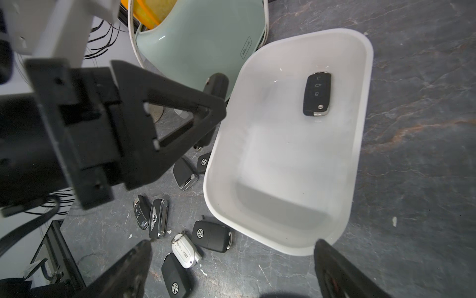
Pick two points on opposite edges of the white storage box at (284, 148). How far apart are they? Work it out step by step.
True size ≈ 24.6 cm
Endpoints: (269, 246), (302, 35)
Size in pixels = √((302 − 269)² + (246 − 35)²) = 214 px
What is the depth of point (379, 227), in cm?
17.2
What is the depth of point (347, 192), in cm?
14.2
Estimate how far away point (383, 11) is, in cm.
25.0
